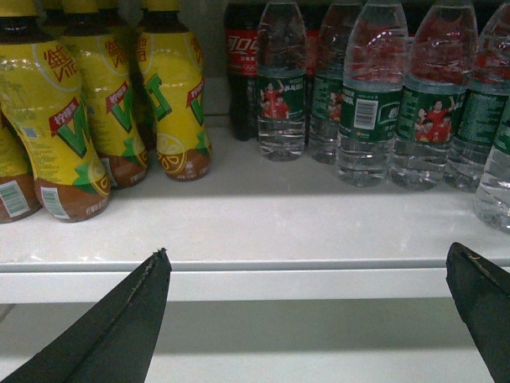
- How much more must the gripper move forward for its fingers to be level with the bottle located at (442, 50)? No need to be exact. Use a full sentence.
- Measured along the approach axis, the fingertips are short of the bottle located at (442, 50) by 266 millimetres.
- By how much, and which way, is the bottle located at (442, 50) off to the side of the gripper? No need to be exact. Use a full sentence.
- In the left-right direction, the bottle located at (442, 50) is displaced from the claw by 151 millimetres to the right.
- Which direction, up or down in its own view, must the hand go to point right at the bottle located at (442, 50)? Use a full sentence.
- To be aimed dead at the bottle located at (442, 50), I should move in my camera view up.
